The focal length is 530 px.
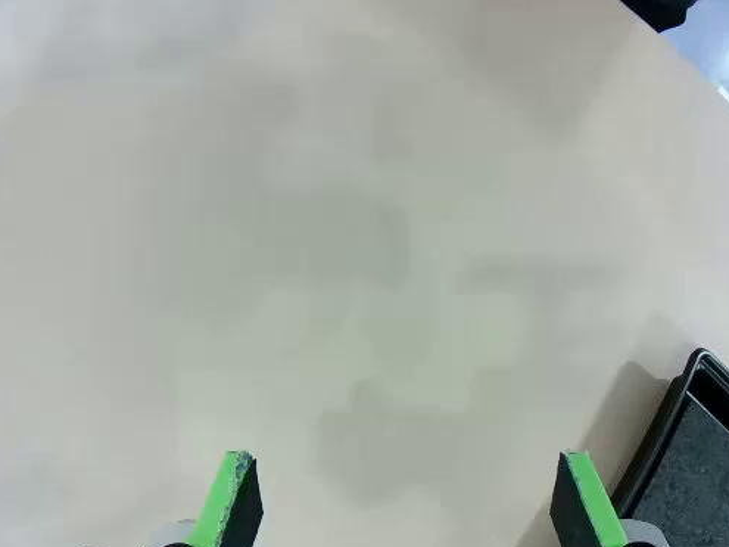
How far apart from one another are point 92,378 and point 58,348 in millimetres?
24

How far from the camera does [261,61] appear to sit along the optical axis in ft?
0.909

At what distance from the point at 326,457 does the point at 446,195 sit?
5.69 inches

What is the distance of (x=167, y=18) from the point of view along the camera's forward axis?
0.911 ft

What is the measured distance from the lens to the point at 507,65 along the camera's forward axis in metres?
0.295

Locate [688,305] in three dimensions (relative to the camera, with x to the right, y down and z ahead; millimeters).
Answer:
(193, 17, 275)

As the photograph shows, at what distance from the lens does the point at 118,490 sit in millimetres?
222

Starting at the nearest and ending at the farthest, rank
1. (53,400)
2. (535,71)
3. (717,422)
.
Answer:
(53,400) < (717,422) < (535,71)

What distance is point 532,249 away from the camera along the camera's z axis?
0.270m

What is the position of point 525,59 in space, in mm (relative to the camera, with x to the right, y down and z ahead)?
(96, -132, 298)

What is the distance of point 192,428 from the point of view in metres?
0.233

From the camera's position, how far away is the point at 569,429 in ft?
0.824

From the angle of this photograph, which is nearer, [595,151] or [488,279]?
[488,279]

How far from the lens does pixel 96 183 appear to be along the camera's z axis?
253 mm

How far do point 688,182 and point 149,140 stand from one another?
323mm

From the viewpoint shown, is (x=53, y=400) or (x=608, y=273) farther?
(x=608, y=273)

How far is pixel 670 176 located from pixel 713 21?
5.767 feet
